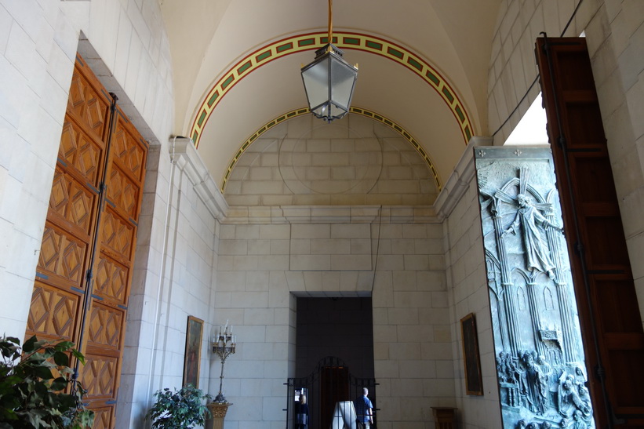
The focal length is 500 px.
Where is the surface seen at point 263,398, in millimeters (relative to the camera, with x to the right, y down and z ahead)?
(-1062, 3358, 9234)

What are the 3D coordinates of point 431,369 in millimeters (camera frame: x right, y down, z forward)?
(2018, 2861, 9344)

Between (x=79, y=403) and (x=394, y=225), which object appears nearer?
(x=79, y=403)

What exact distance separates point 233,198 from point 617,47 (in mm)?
7837

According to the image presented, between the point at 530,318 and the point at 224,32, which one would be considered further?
the point at 224,32

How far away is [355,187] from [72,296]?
669 cm

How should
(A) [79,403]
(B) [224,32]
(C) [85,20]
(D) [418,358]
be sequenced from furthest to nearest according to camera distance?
(D) [418,358]
(B) [224,32]
(C) [85,20]
(A) [79,403]

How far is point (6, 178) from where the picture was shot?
3.58 m

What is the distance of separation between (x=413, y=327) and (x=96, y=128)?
262 inches

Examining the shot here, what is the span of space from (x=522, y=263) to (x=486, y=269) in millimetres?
472

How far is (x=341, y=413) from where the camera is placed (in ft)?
27.7

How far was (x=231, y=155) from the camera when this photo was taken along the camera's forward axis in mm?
10375

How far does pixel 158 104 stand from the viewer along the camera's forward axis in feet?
22.8

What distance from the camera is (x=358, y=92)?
10.4m

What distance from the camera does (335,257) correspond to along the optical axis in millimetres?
10125

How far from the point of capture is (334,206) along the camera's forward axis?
33.4ft

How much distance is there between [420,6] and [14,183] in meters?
6.29

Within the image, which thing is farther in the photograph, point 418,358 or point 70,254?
point 418,358

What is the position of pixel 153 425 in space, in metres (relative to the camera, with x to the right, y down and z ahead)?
(-1.97, 2.47, 5.90)

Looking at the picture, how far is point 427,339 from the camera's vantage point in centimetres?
955

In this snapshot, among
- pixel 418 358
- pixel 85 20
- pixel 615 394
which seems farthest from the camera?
pixel 418 358

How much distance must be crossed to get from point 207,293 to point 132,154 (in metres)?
3.59

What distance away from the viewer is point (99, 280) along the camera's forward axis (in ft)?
18.1
